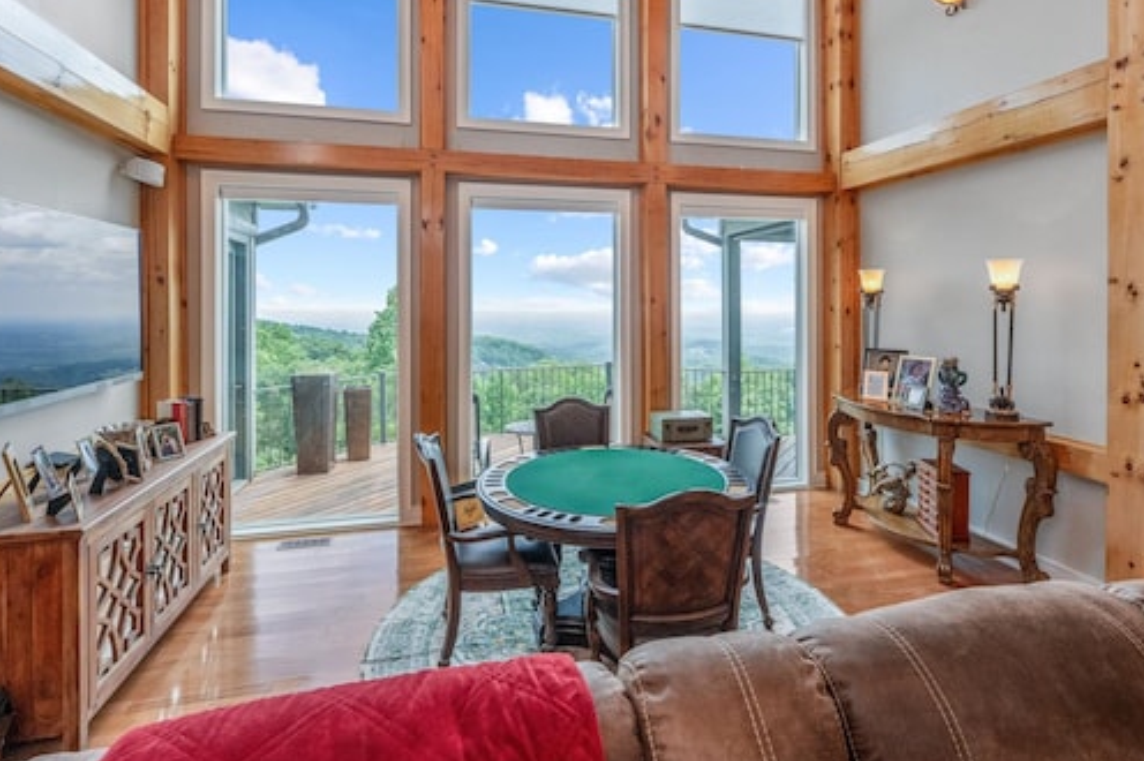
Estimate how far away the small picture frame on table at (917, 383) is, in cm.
379.2
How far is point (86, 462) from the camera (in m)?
2.324
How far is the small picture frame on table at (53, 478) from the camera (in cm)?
212.1
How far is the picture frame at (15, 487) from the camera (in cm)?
200.6
